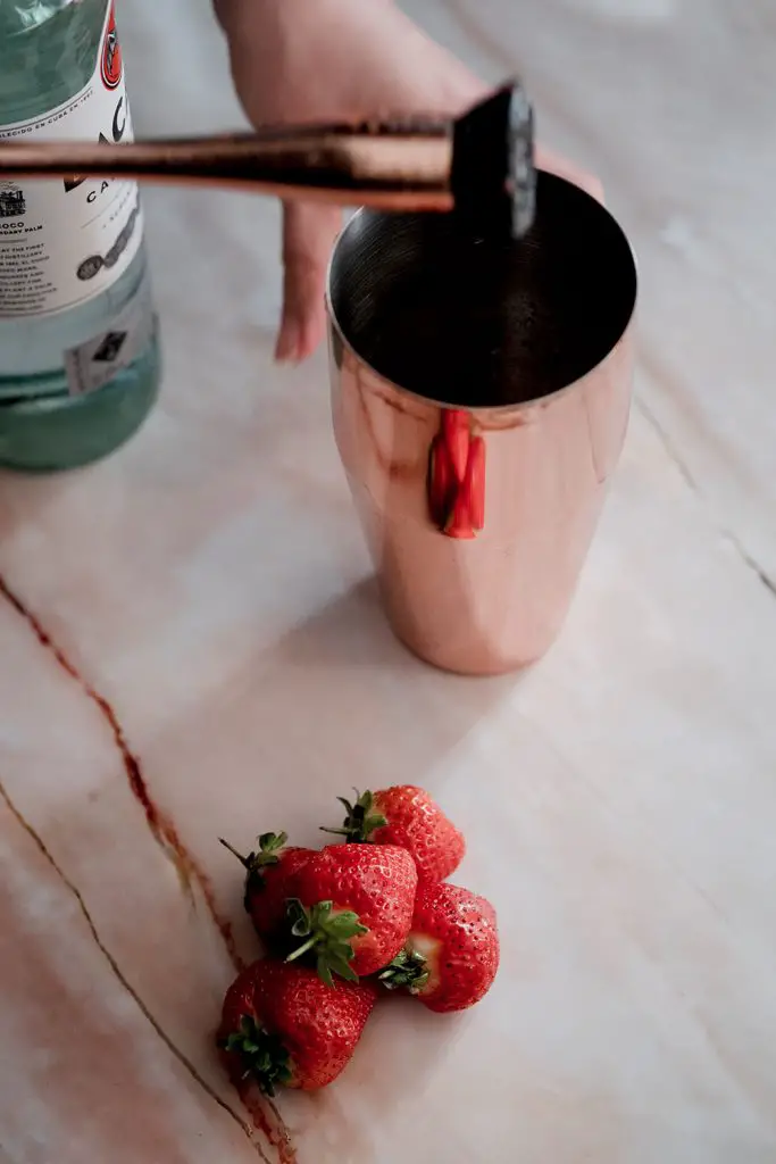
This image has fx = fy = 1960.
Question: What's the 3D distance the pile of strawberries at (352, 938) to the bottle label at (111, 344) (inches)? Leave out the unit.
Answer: 9

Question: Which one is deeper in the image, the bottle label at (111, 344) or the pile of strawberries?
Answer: bottle label

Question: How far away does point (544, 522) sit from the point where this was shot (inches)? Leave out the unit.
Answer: 23

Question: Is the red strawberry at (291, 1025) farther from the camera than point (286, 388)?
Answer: No.

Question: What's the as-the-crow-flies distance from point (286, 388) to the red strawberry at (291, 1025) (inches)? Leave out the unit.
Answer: 10

